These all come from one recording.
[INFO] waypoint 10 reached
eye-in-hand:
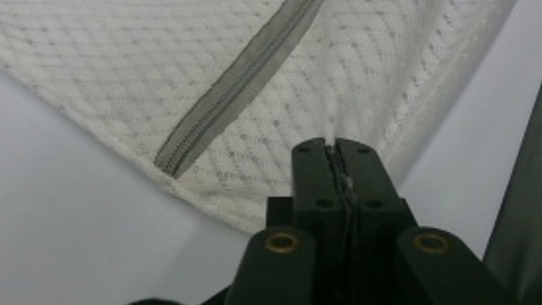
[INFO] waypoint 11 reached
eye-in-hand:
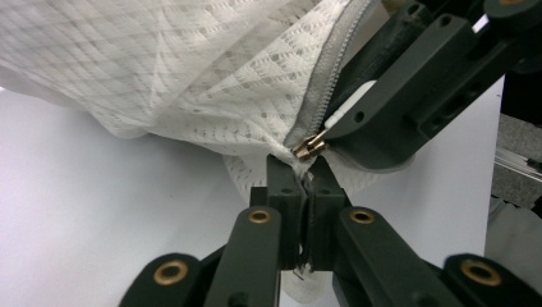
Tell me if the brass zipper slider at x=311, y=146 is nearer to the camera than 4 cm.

No.

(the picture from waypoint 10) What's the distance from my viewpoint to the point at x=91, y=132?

Approx. 12.9 cm.

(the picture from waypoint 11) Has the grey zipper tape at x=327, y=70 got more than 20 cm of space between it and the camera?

No.

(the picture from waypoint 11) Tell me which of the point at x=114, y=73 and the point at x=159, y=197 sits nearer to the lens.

The point at x=114, y=73.

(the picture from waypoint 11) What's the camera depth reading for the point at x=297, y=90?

Approx. 9.5 cm.

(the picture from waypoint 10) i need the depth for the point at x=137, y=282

Approx. 12.2 cm.

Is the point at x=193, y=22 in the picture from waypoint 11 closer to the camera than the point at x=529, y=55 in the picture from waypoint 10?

Yes.

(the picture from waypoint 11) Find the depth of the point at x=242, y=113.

Approx. 11.5 cm.

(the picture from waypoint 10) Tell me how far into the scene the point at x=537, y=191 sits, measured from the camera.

Approx. 22.8 cm.

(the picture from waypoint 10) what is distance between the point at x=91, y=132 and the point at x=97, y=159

Approx. 0.9 cm.

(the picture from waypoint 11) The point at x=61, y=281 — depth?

Approx. 12.8 cm.

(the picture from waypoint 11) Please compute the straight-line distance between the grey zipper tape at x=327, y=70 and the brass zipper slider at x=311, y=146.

Approx. 2.6 cm.

